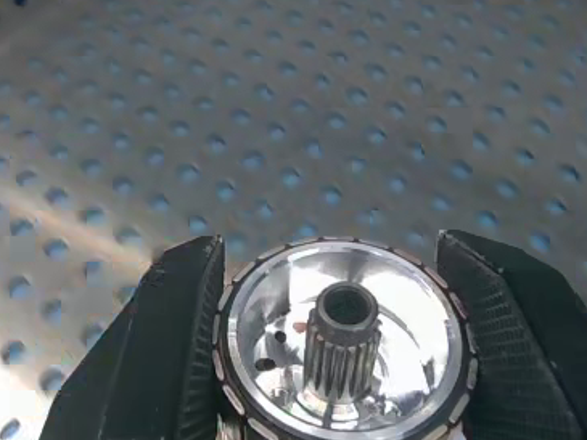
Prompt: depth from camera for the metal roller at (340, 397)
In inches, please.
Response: 3.1 inches

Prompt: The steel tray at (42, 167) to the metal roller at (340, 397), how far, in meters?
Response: 0.179 meters

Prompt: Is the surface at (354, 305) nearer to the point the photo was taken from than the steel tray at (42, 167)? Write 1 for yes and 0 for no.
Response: 1

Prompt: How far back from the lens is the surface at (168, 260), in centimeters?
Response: 8.9 centimeters

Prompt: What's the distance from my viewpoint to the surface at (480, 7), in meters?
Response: 0.280 meters

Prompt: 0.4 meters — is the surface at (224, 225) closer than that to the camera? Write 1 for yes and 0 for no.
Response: 1

